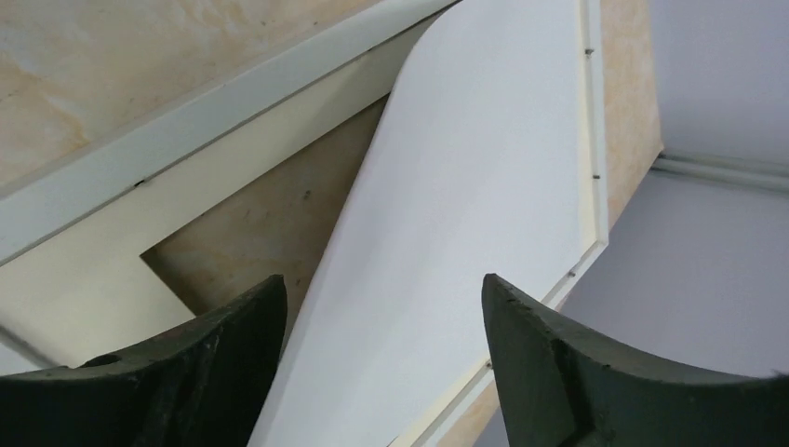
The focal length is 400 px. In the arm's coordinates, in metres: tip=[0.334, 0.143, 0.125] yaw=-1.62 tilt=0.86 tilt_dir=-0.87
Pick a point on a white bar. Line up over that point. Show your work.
White bar: at (70, 188)
Spot straight below the gripper: (262, 215)
Offset right in the image ≈ -0.083 m
Offset up in the image ≈ 0.032 m
Image right, in the arm's axes = (cos(yaw), sin(yaw)) = (cos(-1.62), sin(-1.62)) = (-0.049, -0.999)
Image up, in the arm's axes = (-sin(yaw), cos(yaw)) = (0.999, -0.049)
Move = offset right · image right + offset up · image up = -0.083 · (-0.049, -0.999) + 0.032 · (0.999, -0.049) = (0.036, 0.081) m
Goal = tip + move = (0.334, 0.143) + (0.036, 0.081) = (0.370, 0.224) m
Length of the move = √(0.036² + 0.081²) = 0.089 m
Lined up before the move (within 0.02 m)? 0.089 ≥ 0.02, so no
